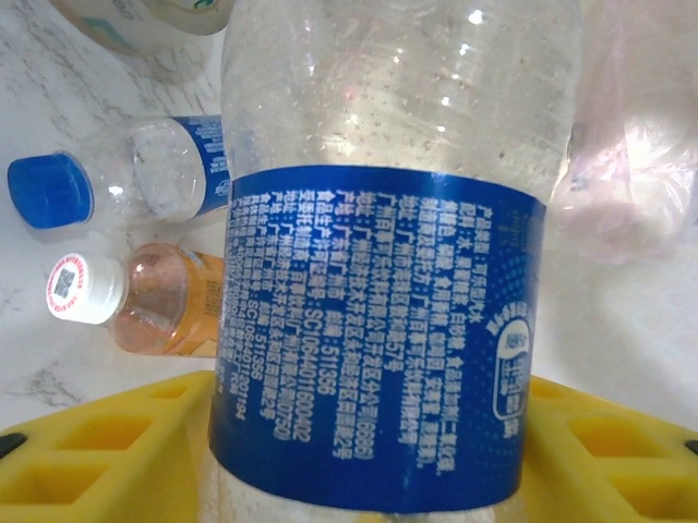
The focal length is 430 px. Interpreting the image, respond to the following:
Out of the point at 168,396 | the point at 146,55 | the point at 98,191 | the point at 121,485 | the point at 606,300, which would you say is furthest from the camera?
the point at 606,300

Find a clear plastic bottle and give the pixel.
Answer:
[382,328]

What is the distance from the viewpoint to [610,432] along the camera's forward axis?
0.229ft

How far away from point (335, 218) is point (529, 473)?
51 millimetres

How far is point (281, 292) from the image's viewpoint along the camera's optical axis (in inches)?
2.49

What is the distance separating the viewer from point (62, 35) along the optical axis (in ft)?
0.688

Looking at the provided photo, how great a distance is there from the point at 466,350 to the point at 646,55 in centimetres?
30.5

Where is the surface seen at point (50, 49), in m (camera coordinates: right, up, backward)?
(-0.144, 0.102, -0.204)

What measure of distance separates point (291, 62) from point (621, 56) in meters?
0.295

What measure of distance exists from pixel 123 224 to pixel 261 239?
168 millimetres

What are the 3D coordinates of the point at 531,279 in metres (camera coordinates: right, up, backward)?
(0.029, -0.003, -0.067)

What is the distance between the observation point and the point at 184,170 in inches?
8.24

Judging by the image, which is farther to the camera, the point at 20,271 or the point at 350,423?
the point at 20,271

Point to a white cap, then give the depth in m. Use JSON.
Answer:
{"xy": [100, 290], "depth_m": 0.180}

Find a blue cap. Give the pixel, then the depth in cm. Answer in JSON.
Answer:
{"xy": [51, 190], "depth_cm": 17.0}

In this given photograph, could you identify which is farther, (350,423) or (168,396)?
(168,396)

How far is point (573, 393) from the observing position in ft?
0.259

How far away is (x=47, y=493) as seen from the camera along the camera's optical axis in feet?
0.201

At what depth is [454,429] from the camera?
0.197 ft

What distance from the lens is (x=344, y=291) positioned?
0.197 feet
